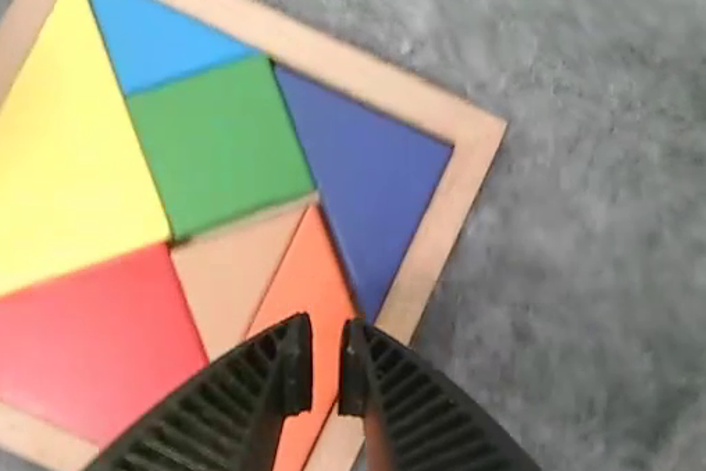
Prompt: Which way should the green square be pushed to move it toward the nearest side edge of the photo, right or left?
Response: left

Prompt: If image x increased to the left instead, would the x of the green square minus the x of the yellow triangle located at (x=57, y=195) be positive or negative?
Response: negative

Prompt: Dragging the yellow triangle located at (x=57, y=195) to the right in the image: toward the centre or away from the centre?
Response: toward the centre

